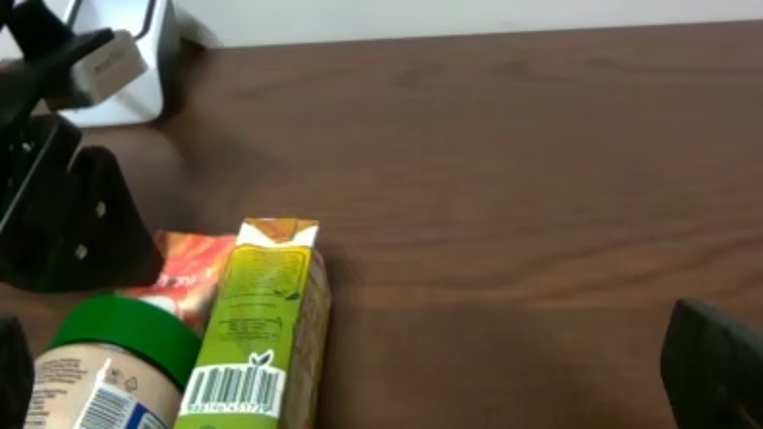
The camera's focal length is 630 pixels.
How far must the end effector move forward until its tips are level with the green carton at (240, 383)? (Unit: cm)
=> About 9 cm, forward only.
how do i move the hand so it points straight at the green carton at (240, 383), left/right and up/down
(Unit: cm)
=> That's 3 cm left and 10 cm down.
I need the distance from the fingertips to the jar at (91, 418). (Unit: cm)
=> I'd put it at 15 cm.
